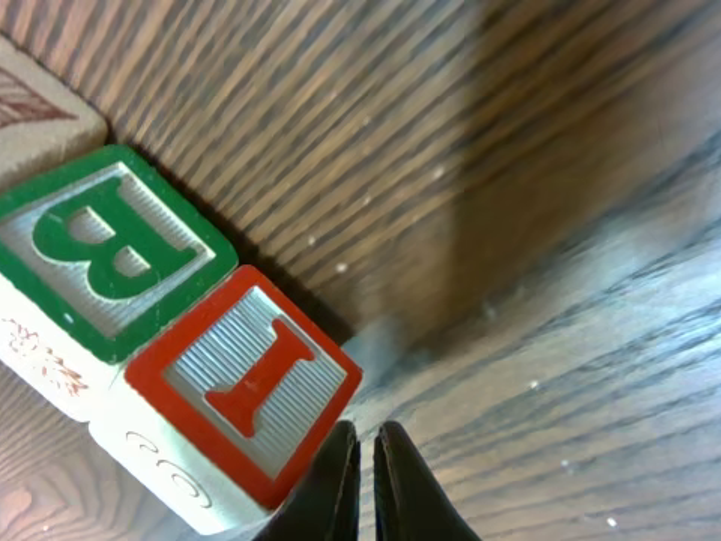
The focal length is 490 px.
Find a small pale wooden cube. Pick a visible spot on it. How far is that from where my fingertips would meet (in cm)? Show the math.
Where the fingertips would meet: pixel (362, 447), depth ≈ 9.5 cm
Small pale wooden cube: pixel (92, 257), depth ≈ 7.8 cm
Forward = object depth − fingertip depth = 7.8 − 9.5 = -1.7 cm
Right of the fingertips ≈ -4.3 cm
Down from the fingertips ≈ -3.7 cm
Straight-line distance = √(forward² + right² + down²) = √((-1.7)² + (-4.3)² + (-3.7)²) = 5.9 cm
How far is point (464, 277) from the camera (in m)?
0.082
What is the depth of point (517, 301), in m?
0.081
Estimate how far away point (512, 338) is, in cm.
8.6
